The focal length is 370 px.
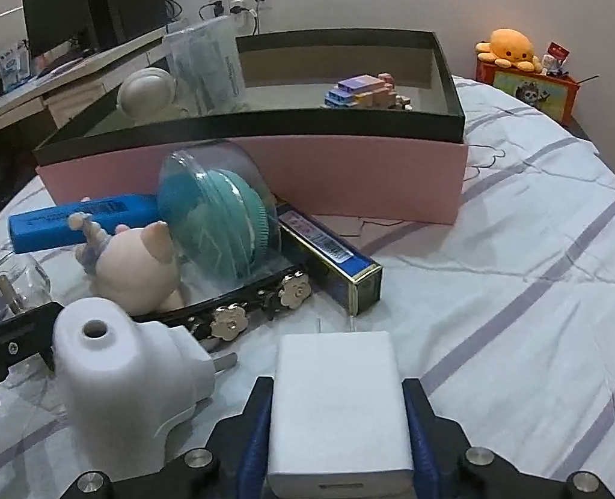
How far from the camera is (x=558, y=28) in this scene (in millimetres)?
891

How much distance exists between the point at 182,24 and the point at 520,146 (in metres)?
1.449

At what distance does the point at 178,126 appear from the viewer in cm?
17.7

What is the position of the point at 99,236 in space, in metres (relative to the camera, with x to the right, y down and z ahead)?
(-0.091, -0.008, 0.145)

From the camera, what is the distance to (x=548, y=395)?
10.5 centimetres

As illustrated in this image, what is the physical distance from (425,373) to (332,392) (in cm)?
4.0

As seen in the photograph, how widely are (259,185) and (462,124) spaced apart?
93 mm

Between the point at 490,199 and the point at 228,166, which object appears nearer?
the point at 228,166

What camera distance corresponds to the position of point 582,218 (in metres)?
0.171

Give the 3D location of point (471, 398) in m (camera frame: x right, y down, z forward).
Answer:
(0.056, 0.050, 0.110)

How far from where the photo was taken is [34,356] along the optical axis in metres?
0.144

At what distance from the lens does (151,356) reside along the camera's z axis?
0.330ft

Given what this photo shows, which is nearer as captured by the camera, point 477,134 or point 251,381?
point 251,381

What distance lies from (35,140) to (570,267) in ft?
7.883

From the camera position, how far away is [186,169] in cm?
15.2

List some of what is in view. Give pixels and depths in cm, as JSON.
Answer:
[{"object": "white charger", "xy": [338, 417], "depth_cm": 9.3}]

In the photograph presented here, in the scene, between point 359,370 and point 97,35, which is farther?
point 97,35

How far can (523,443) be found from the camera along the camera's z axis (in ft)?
0.309
